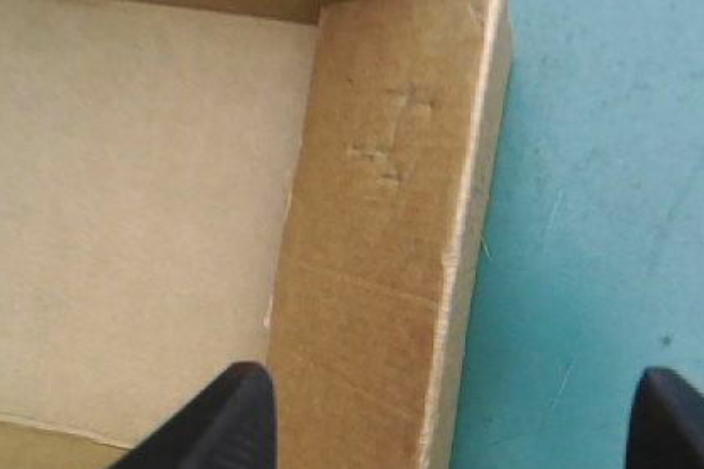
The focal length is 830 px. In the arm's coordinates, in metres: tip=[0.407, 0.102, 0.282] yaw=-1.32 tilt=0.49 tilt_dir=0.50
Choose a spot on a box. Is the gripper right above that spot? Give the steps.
Box: pixel (200, 124)
Going straight down, the gripper lands at: (509, 347)
Offset right in the image ≈ -0.123 m
Offset up in the image ≈ 0.085 m
Image right, in the arm's axes = (cos(yaw), sin(yaw)) = (cos(-1.32), sin(-1.32)) = (0.248, -0.969)
Image up, in the arm's axes = (-sin(yaw), cos(yaw)) = (0.969, 0.248)
Move = offset right × image right + offset up × image up = -0.123 × (0.248, -0.969) + 0.085 × (0.969, 0.248) = (0.052, 0.140) m
Goal = tip + move = (0.407, 0.102) + (0.052, 0.140) = (0.459, 0.242) m
Length of the move = √(0.052² + 0.140²) = 0.149 m
Lined up (within 0.02 m)? 0.149 ≥ 0.02, so no
